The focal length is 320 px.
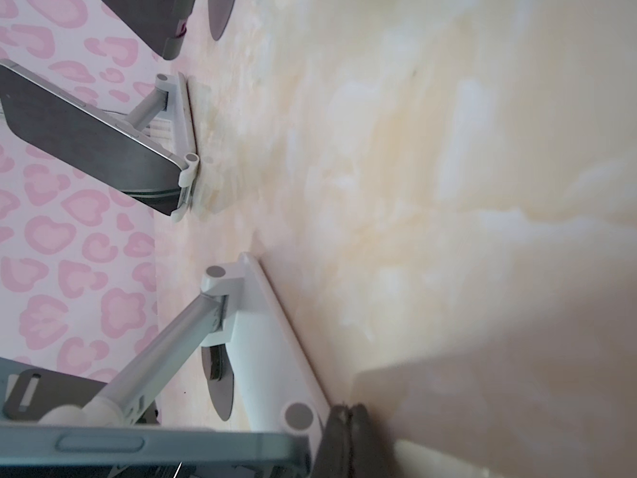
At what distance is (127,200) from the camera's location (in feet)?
2.405

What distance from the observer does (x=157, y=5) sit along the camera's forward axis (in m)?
0.194

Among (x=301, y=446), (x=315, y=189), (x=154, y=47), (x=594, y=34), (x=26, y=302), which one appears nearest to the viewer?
(x=594, y=34)

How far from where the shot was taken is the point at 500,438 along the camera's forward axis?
0.059 m

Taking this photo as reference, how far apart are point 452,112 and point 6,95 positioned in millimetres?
350

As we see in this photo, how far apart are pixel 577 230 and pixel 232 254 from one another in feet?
0.628

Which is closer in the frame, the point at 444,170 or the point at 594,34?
the point at 594,34

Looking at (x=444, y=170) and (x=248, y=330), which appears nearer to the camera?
(x=444, y=170)

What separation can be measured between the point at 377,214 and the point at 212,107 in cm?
20.9

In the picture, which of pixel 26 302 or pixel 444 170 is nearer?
pixel 444 170

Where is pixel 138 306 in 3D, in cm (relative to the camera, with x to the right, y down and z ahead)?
(-36.2, 13.0, 69.2)

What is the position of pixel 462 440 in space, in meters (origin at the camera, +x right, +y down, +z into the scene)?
(0.031, 0.041, 0.066)

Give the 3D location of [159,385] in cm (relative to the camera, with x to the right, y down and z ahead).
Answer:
(-6.1, 5.4, 13.1)

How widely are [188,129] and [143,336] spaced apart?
0.520m

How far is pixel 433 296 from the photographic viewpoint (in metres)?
0.073

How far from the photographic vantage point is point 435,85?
0.072 metres

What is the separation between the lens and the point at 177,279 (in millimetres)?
412

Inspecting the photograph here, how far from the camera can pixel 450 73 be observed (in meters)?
0.069

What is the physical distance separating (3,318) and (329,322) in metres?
0.735

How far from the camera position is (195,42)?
308 millimetres

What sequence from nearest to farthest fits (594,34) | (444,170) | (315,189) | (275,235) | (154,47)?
(594,34), (444,170), (315,189), (275,235), (154,47)

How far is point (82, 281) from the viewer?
2.168ft

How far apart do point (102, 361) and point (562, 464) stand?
763mm
